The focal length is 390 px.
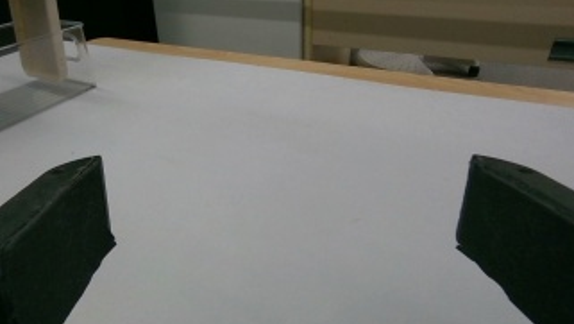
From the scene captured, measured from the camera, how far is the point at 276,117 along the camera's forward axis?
1.187ft

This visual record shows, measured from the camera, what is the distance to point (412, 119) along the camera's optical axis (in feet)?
1.17

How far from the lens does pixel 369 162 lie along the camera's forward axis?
298 millimetres

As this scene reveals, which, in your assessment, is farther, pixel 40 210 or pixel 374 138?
pixel 374 138

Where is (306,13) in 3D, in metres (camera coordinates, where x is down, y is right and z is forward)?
(-0.580, 0.074, 1.506)

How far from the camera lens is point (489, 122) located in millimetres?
346

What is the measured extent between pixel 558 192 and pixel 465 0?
4.633 feet

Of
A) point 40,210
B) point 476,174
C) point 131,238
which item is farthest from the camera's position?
point 131,238

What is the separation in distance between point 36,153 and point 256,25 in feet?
4.57

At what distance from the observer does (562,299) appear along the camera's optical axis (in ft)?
0.24

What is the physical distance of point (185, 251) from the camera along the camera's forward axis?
0.22 meters

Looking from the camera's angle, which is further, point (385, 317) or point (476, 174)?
point (385, 317)

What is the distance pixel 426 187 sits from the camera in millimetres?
273

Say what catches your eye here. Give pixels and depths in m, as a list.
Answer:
- case (34, 13): 0.371 m

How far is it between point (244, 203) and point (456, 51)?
1346mm

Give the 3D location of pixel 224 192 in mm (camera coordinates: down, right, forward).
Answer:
(21, -44, 268)

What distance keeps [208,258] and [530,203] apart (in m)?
0.17

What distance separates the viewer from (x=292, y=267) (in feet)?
0.70
